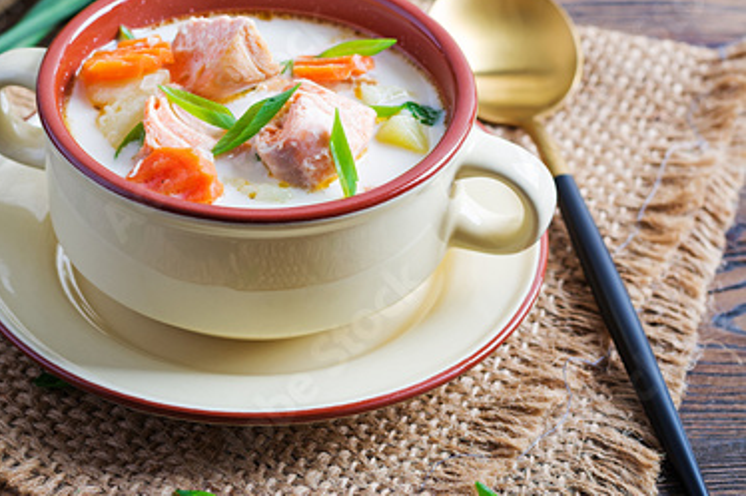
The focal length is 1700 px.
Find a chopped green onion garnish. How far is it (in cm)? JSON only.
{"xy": [252, 122], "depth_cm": 47.2}
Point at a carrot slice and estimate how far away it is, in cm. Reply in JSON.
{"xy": [180, 174], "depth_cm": 45.7}
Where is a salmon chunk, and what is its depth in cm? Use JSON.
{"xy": [312, 136], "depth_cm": 46.0}
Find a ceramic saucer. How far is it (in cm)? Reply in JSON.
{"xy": [224, 363], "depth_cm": 47.2}
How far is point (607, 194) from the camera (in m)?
0.573
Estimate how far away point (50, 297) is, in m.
0.489
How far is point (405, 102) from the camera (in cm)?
50.2
